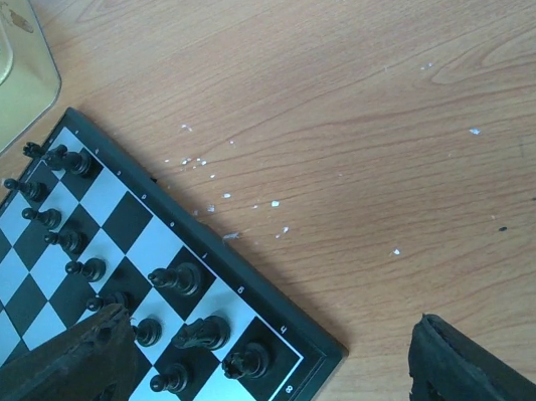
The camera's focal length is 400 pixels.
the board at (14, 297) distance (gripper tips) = 268 millimeters
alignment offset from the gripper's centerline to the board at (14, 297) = left: 189 millimeters / down: 125 millimeters
